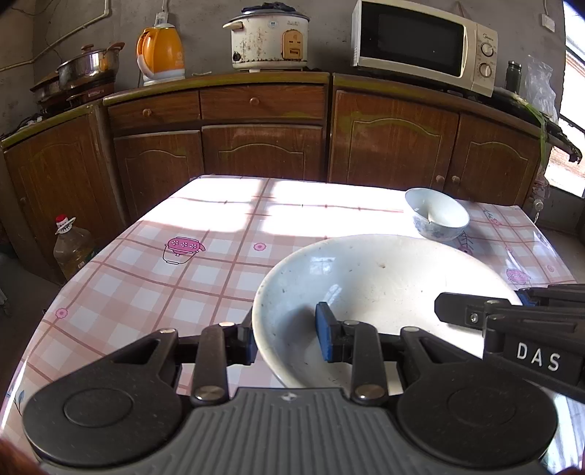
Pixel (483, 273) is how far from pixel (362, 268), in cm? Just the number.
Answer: 8
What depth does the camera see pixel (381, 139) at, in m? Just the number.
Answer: 0.69
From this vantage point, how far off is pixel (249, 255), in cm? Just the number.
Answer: 41
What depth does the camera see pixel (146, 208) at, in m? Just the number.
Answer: 0.92
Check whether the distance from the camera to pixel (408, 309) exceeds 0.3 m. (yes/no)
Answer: No.
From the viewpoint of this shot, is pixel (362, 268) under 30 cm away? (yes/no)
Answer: Yes.
